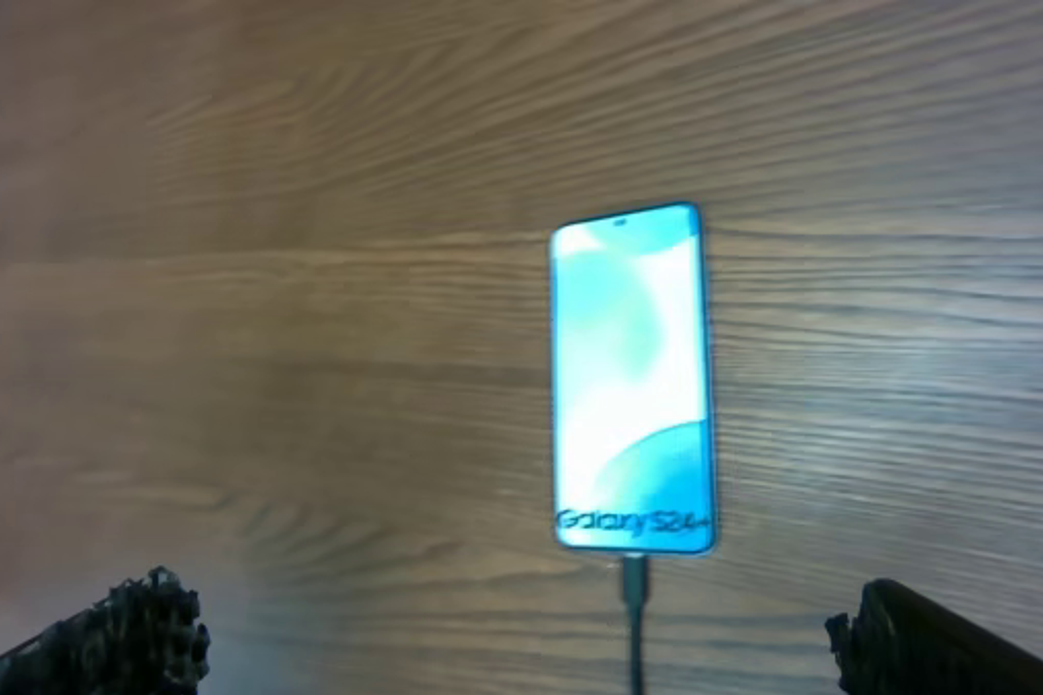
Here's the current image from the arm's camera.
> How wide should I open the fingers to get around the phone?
Approximately 74 mm.
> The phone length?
Around 158 mm, longest side.
